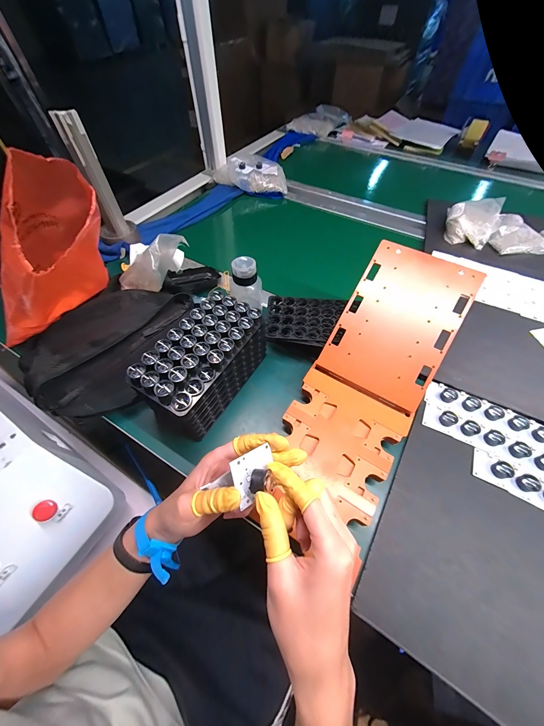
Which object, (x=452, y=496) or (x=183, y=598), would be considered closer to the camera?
(x=452, y=496)

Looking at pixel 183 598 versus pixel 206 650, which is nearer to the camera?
pixel 206 650

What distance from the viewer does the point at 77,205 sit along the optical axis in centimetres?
46.0

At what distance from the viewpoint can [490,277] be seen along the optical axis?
0.58 metres

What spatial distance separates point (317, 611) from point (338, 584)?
22 mm

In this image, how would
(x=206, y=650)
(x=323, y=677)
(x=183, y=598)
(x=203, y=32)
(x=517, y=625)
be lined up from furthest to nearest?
(x=203, y=32) → (x=183, y=598) → (x=206, y=650) → (x=517, y=625) → (x=323, y=677)

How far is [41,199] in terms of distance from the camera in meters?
0.42

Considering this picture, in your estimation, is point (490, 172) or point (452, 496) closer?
point (452, 496)

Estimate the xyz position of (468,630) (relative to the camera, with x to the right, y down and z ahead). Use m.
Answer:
(0.219, 0.297, 0.285)

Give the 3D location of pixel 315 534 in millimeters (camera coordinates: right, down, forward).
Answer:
(33, 129, 193)

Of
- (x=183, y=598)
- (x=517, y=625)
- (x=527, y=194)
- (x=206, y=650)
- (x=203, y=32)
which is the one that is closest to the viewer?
(x=517, y=625)

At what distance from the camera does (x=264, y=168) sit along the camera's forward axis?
83.3 cm

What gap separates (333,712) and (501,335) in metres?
0.59

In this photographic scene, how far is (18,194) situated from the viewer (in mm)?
392

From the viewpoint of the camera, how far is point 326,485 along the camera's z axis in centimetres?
33.4

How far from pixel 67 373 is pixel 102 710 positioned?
0.43 m

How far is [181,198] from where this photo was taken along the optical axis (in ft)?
2.70

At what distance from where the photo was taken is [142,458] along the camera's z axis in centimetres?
54.7

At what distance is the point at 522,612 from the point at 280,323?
0.48 m

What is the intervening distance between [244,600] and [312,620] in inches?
14.96

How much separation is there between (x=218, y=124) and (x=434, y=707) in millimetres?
1660

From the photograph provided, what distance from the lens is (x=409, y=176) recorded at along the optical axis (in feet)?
3.46

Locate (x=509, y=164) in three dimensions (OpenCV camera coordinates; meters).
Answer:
(0.858, -0.717, 0.926)
